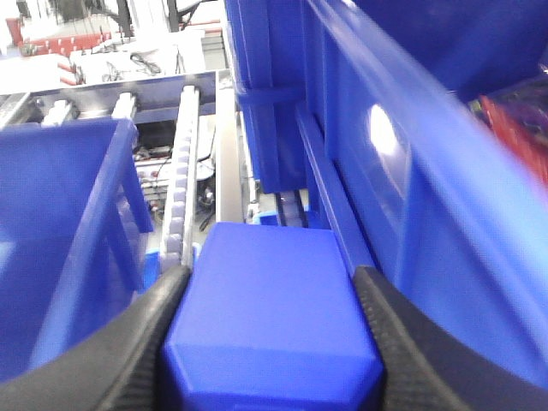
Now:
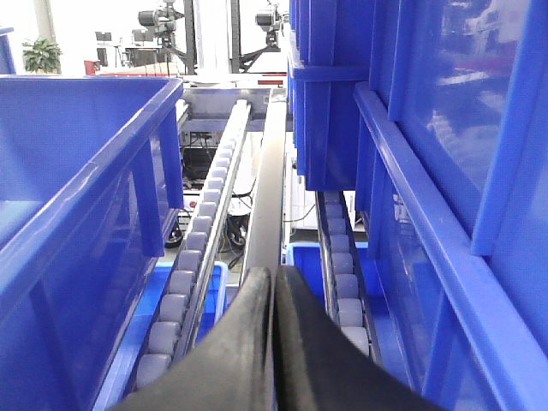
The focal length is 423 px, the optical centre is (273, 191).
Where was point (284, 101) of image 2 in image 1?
[231, 87]
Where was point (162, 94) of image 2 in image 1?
[115, 145]
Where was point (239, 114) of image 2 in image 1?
[188, 103]
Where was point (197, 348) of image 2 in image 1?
on the gripper
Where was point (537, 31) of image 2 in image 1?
[414, 197]
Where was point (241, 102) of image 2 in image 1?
[189, 88]
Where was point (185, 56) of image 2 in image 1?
[117, 15]
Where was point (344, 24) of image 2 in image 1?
[278, 49]
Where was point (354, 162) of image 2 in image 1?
[302, 166]
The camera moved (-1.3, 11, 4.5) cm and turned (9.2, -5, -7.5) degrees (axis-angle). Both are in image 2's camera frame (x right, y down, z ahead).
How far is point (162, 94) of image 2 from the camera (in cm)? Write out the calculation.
Same point in image 1: (115, 145)
Lens distortion: small
With the camera's turn undone = (115, 145) rotated by (-9.2, 5, 7.5) degrees = (160, 196)
Disparity in y = 196 - 94 = 102 px
Pixels from centre = 196 - 191 = 5 px
Depth = (focal length * move down - pixels from centre * move ahead) / disparity = (423 * 11 - 5 * 4.5) / 102 = (4653 - 22.5) / 102 = 4630.5 / 102 = 45.4 cm
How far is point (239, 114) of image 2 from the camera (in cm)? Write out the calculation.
Same point in image 1: (188, 103)
Lens distortion: small
With the camera's turn undone = (188, 103) rotated by (-9.2, 5, 7.5) degrees = (235, 165)
Disparity in y = 165 - 114 = 51 px
Pixels from centre = 165 - 191 = -26 px
Depth = (focal length * move down - pixels from centre * move ahead) / disparity = (423 * 11 - (-26) * 4.5) / 51 = (4653 - (-117)) / 51 = 4770 / 51 = 93.5 cm
